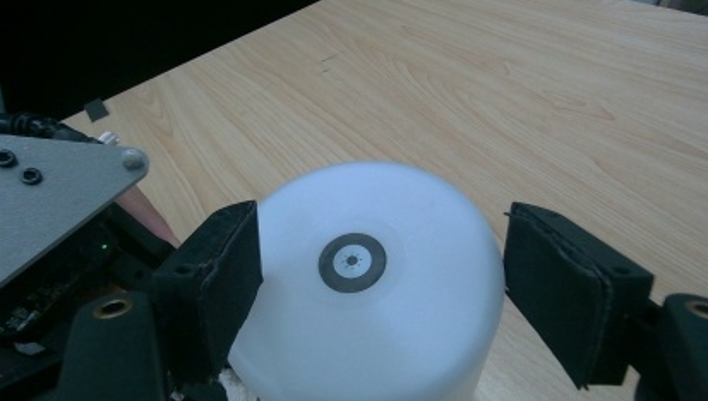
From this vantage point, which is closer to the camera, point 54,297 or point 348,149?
point 54,297

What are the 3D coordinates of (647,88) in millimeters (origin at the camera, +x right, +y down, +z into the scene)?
(241, -92, 307)

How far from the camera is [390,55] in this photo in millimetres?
404

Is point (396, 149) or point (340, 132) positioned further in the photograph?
point (340, 132)

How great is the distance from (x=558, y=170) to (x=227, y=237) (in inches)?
10.19

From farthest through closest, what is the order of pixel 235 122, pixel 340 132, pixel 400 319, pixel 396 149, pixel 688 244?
1. pixel 235 122
2. pixel 340 132
3. pixel 396 149
4. pixel 688 244
5. pixel 400 319

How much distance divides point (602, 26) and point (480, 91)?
0.528ft

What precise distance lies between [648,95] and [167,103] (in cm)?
46.1

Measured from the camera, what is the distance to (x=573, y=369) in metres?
0.07

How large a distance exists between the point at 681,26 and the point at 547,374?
1.222 ft

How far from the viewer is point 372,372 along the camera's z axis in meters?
0.07

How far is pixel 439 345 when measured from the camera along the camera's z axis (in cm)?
7.6

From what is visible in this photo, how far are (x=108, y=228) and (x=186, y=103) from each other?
0.985 ft

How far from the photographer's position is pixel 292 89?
39.0 centimetres

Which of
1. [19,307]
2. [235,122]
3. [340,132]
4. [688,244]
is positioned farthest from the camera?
[235,122]

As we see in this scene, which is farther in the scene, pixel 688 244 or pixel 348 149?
pixel 348 149

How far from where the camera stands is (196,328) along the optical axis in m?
0.06

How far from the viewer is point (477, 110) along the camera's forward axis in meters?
0.32

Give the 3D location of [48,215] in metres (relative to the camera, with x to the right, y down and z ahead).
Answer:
(-0.079, 0.004, 0.095)

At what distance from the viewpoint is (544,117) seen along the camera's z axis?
304mm

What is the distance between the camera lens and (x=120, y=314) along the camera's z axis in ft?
0.20

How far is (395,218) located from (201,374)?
0.06 meters

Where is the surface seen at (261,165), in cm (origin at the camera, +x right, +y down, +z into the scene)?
(-8.0, -3.0, 32.0)
